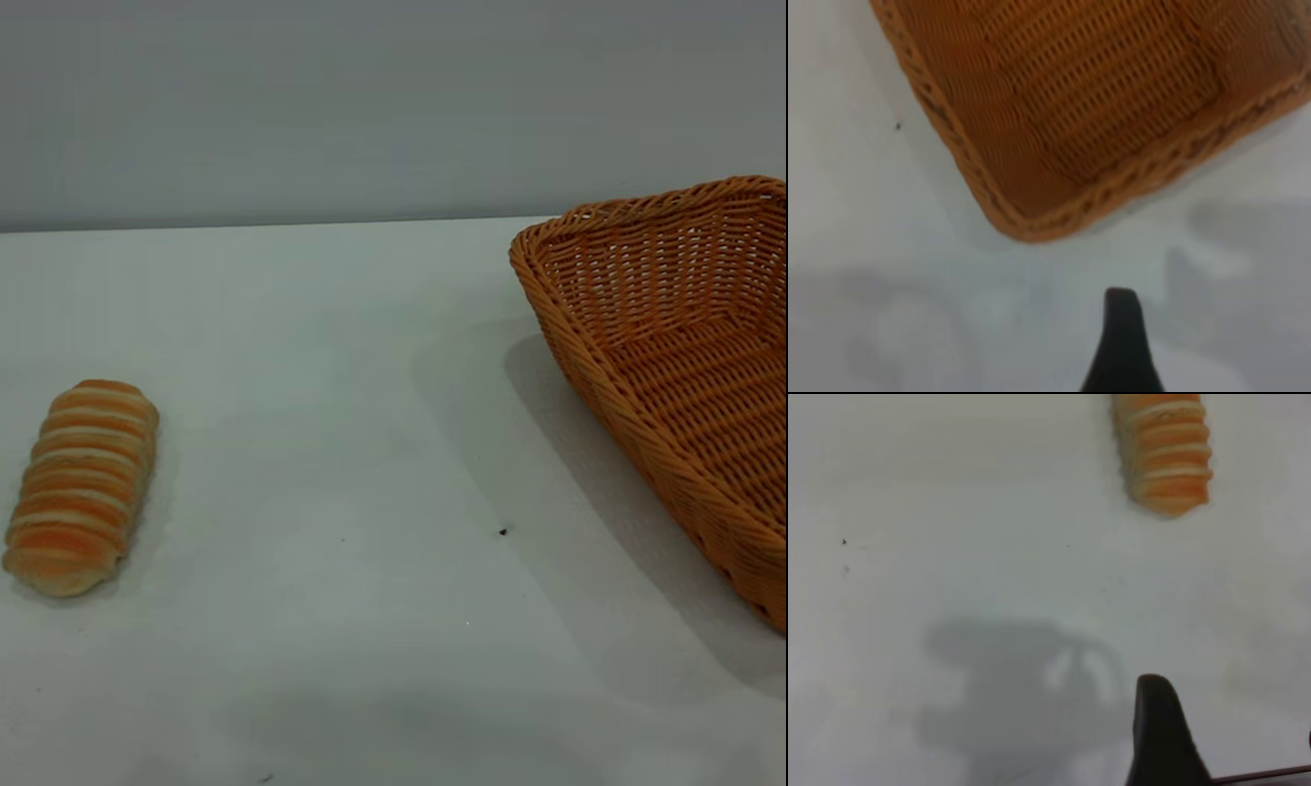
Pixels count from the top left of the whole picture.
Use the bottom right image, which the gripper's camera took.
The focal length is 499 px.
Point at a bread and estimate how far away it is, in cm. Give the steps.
Pixel: (1164, 452)
Edges: (1119, 457), (1210, 450)
Size in pixels = √((1210 - 1119)² + (457 - 450)²) = 91 px
True size ≈ 6.9 cm
Distance = focal length · true size / size in pixels = 499 · 6.9 / 91 = 37.8 cm
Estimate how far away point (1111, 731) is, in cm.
37.3
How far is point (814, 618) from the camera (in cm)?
36.2
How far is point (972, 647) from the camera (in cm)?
36.9
